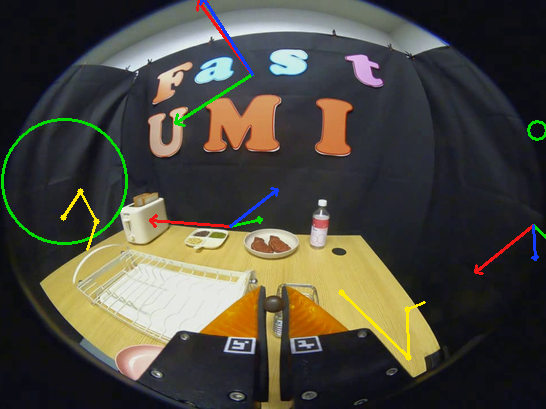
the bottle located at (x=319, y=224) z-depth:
23.3 inches
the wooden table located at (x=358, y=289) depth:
14.6 inches
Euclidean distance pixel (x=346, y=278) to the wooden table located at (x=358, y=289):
2.3 inches
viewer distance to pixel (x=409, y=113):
22.4 inches
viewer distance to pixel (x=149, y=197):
24.3 inches
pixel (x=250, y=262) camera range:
20.3 inches
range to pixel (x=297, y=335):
2.7 inches
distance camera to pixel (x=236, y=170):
30.6 inches
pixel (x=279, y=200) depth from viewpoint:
30.8 inches
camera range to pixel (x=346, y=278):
16.8 inches
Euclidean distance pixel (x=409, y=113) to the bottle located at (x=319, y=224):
28.7 inches
